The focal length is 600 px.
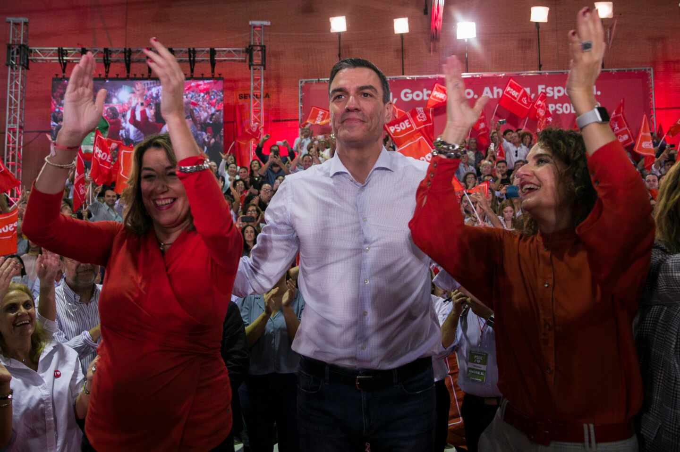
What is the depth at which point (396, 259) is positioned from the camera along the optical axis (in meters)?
1.92

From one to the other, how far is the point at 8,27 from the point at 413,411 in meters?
15.5

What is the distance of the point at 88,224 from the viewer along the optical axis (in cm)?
184

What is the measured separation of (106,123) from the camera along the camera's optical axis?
12609mm

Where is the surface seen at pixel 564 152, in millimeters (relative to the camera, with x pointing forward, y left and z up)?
(1790, -674, 221)

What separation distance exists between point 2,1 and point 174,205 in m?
15.4

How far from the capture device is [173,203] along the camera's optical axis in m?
1.84

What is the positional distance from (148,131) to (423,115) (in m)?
6.41

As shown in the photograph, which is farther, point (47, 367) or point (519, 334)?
point (47, 367)

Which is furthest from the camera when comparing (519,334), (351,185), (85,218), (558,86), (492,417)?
(558,86)

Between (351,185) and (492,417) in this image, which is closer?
(351,185)

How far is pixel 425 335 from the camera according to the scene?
195 centimetres

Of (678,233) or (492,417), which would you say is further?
(492,417)

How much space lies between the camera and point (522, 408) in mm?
1688

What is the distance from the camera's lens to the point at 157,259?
70.6 inches

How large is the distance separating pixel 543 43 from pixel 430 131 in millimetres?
6679

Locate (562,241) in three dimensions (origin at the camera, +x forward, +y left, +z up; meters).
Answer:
(1.73, -0.65, -0.05)

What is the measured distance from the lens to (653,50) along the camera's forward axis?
1302 cm

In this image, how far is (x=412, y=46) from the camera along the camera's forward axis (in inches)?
537

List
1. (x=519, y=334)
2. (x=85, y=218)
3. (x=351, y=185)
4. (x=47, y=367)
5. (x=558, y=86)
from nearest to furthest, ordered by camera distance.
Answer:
(x=519, y=334) → (x=351, y=185) → (x=47, y=367) → (x=85, y=218) → (x=558, y=86)

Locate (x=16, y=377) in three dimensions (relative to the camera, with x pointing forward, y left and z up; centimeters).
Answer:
(259, 141, -66)

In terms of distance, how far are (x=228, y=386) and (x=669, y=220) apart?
4.80ft

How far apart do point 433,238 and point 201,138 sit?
11.5 meters
